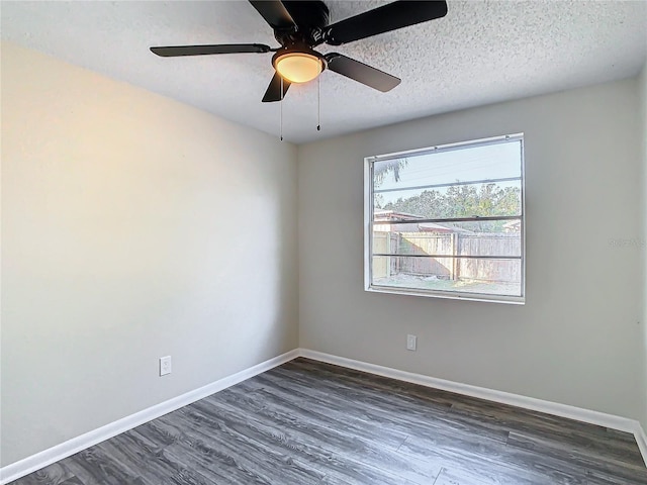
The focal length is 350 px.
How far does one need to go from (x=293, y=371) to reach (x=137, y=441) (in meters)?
1.48

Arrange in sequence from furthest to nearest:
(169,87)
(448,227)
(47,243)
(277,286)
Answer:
(277,286), (448,227), (169,87), (47,243)

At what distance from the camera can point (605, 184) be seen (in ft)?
7.70

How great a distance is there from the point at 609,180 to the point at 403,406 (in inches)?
85.2

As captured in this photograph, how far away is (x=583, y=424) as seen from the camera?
2.37m

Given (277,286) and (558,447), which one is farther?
(277,286)

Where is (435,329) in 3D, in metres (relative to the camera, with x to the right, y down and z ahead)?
(0.97, 0.76, 3.01)

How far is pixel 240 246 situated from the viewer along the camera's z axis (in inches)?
126

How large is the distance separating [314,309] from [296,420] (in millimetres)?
1402

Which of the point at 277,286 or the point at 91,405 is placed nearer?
the point at 91,405

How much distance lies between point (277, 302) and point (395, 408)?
156 centimetres

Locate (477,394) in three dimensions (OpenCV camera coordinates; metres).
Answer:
(1.25, 1.24, 2.81)

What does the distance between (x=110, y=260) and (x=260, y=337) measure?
5.22 ft

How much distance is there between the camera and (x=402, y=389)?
2971 mm

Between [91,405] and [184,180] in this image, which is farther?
[184,180]

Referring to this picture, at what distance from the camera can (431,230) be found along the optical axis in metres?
3.11

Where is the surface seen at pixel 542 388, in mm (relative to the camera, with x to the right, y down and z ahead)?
(1623, 1083, 2561)

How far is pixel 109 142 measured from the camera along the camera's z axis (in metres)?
2.28

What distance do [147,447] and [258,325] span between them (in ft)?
4.56

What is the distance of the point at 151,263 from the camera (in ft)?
8.23

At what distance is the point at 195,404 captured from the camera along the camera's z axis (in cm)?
271

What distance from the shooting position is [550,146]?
99.3 inches

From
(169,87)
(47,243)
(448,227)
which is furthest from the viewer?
(448,227)
